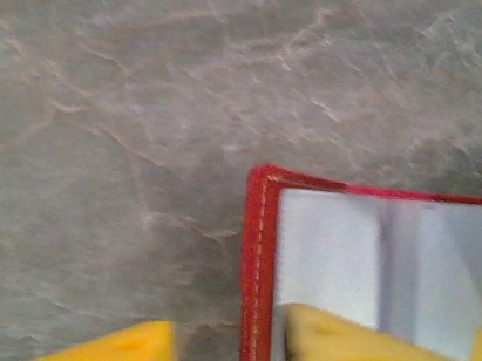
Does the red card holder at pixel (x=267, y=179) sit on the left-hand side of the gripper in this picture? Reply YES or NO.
NO.
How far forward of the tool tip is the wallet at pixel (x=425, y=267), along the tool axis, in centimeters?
5.7cm.
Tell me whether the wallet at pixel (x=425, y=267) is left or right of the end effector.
Right.
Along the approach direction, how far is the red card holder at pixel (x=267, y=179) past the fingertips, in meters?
0.080m.
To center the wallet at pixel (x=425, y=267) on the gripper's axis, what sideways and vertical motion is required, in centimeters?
6.8cm right, 2.9cm down.
